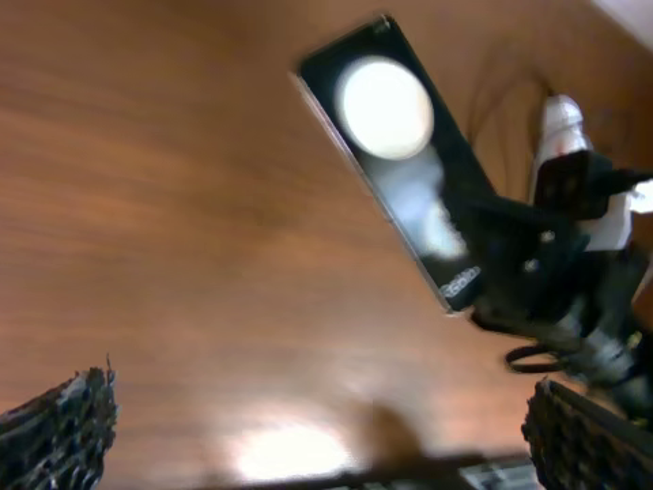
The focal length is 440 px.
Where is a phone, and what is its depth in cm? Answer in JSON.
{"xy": [370, 93], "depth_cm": 23.1}
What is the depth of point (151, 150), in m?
0.381
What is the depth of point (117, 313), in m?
0.372
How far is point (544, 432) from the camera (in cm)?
9.3
